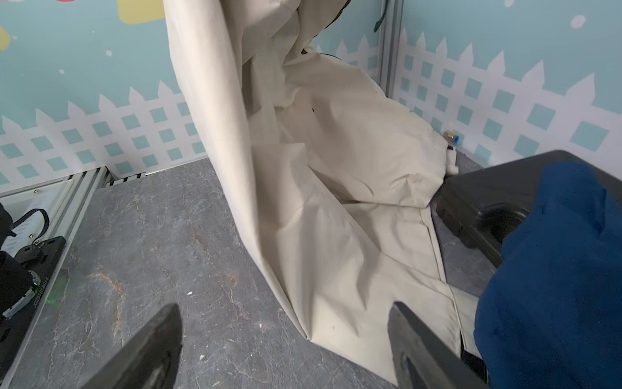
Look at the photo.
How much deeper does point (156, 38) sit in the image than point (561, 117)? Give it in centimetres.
6.3cm, approximately.

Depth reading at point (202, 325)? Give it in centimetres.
About 31.6cm.

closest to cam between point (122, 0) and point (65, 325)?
Closer: point (65, 325)

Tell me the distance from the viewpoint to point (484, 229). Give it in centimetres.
I'd say 34.2cm.

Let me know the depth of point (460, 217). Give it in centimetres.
Depth: 36.6cm.

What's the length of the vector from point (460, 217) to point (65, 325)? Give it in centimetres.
Straight line: 52.4cm.

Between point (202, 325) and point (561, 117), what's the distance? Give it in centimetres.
Looks like 55.7cm.

